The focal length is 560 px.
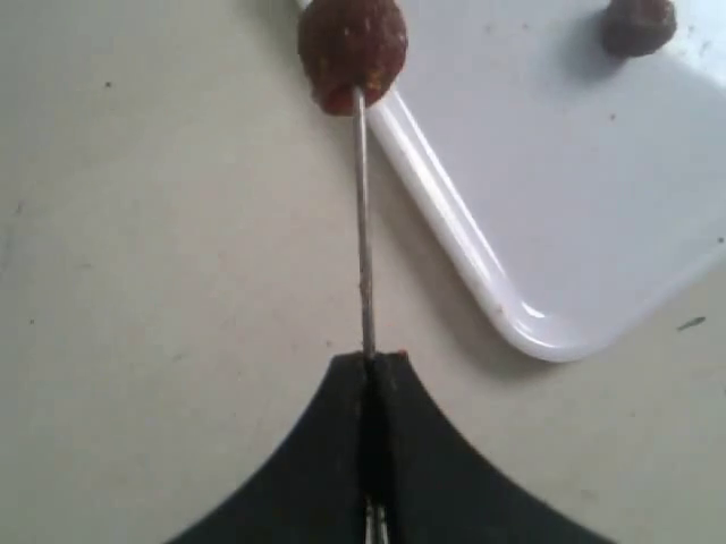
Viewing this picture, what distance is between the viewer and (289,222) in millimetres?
210

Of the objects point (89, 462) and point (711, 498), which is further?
point (711, 498)

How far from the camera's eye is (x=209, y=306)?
0.203 meters

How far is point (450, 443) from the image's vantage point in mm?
80

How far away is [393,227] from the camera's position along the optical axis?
215mm

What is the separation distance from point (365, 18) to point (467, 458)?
77 millimetres

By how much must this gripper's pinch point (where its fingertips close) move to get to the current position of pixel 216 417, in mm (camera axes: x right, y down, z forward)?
(-53, 29, 80)

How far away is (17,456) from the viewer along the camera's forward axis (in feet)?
0.620

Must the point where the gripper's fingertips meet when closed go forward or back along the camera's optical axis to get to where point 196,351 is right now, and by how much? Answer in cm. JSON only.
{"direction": "forward", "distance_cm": 8.1}

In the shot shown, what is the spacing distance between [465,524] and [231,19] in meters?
0.200

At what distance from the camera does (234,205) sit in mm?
207

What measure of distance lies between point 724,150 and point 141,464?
0.262 meters

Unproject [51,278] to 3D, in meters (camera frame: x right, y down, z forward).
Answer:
(-0.107, 0.011, 0.196)

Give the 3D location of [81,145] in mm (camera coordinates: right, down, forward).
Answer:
(-100, -36, 201)

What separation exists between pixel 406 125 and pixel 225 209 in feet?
0.249

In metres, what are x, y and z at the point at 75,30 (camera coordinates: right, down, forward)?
(-0.103, -0.078, 0.204)

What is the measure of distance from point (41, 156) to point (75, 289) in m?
0.048

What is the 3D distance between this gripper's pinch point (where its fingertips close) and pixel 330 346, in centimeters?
8.9

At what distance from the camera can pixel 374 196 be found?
21.5 cm

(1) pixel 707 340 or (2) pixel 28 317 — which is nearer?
(2) pixel 28 317

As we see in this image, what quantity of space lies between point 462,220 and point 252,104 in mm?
91

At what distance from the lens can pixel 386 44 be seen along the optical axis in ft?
0.344

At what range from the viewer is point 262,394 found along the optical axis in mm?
203

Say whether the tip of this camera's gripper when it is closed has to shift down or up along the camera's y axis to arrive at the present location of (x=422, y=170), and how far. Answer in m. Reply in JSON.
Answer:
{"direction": "up", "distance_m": 0.061}
